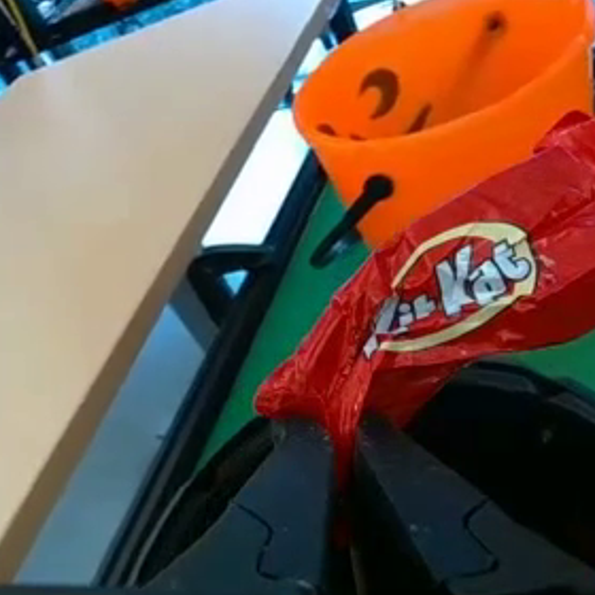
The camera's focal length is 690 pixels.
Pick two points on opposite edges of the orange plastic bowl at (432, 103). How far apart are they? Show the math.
True size ~ 16.3 cm
Opposite edges: (323, 167), (594, 3)
Size in the image = sqrt((594 - 323)**2 + (167 - 3)**2) = 317 px
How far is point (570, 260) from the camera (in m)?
0.10
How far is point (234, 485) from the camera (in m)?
0.26
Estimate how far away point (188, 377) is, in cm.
50.4
